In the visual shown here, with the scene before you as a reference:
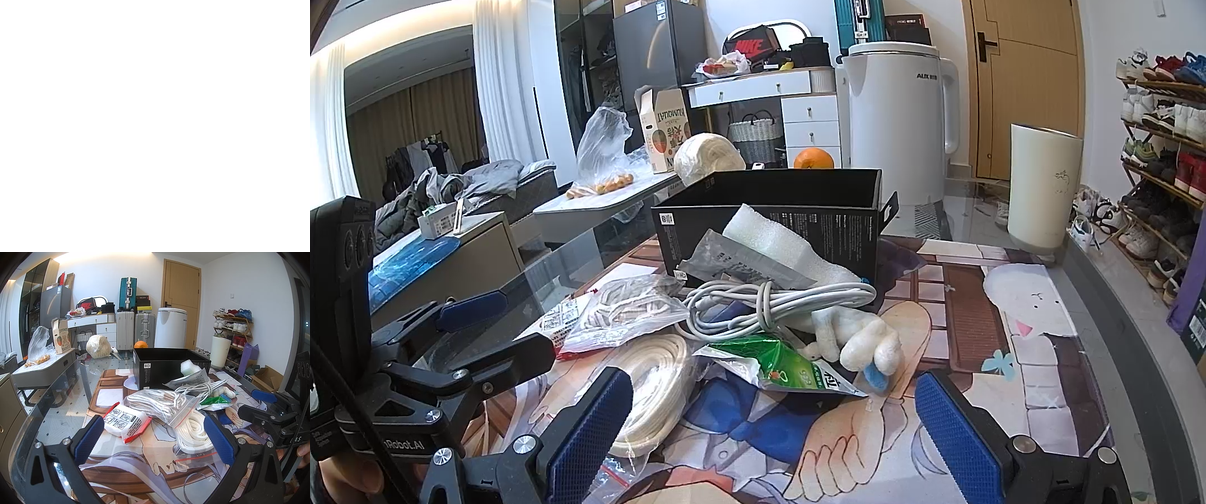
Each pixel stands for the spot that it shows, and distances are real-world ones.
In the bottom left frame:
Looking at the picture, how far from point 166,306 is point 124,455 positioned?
2635 mm

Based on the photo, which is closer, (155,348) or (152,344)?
(155,348)

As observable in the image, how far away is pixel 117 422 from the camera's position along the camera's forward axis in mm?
150

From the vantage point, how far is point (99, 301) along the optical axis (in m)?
1.736

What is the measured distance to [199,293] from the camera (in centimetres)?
206.3

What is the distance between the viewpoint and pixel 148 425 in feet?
0.584

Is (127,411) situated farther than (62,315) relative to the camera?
No

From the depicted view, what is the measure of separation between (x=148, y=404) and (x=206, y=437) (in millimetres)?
98

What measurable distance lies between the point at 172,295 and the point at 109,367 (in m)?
2.474

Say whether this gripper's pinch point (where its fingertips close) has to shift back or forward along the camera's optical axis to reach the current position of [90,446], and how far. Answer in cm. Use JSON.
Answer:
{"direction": "back", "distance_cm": 5.8}

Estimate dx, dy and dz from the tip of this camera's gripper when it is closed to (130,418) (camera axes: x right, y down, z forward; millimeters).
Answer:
(-34, 18, 28)

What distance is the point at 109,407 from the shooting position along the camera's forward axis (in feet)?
0.682

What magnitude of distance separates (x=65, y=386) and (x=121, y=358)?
26.3 cm

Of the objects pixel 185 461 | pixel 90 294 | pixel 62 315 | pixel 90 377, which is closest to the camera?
pixel 185 461

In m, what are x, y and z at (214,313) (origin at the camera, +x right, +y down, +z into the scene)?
(1.000, -1.129, 1.579)

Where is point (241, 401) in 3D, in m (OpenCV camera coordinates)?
(0.229, 0.053, 0.246)

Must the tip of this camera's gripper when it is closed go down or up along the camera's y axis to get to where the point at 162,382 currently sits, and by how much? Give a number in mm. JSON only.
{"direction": "up", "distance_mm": 31}

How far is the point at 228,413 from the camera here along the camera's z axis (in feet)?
0.679

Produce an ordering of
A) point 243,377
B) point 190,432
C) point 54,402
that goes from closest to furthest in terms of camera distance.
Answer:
1. point 190,432
2. point 54,402
3. point 243,377

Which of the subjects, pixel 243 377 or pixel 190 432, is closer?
pixel 190 432

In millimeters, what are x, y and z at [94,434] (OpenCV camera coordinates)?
(-49, 44, 81)

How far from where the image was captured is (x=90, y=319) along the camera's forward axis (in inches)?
61.55

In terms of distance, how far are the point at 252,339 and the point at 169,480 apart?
189.7 centimetres

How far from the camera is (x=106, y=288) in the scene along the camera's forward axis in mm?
1669

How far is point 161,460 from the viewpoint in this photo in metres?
0.125

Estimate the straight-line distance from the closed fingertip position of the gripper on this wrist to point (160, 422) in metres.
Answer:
0.065

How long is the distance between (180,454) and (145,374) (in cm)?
15.9
